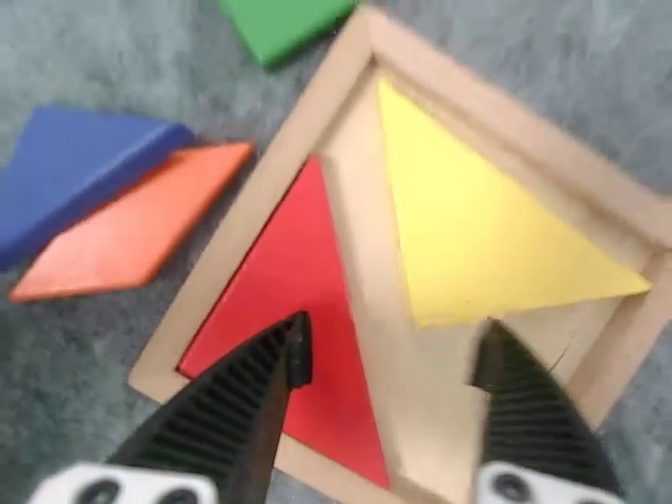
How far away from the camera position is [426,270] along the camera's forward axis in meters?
0.141

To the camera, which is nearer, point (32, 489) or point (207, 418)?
point (207, 418)

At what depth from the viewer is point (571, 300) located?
0.140m

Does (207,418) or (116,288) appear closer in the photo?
(207,418)

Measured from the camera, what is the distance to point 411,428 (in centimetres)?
14.9

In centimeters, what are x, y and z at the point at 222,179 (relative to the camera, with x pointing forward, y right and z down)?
(13.0, -3.0, -1.8)

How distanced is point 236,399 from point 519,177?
0.105m

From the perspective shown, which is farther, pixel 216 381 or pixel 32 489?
pixel 32 489

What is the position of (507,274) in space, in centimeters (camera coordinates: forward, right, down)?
(14.0, 5.2, 0.8)

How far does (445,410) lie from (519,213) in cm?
6.4

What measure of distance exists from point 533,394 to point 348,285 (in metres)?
0.063

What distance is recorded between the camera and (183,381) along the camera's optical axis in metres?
0.144

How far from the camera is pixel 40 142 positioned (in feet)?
0.409

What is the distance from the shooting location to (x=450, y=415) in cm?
14.9

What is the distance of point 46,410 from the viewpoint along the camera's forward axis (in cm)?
14.4

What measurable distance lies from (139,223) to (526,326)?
0.382 ft

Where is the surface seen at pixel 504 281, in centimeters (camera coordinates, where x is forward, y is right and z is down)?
(14.0, 5.1, 1.0)

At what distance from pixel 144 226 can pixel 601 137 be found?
13.7 centimetres

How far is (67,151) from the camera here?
122 millimetres

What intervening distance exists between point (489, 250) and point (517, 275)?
0.036 ft

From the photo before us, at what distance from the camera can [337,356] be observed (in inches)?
5.63
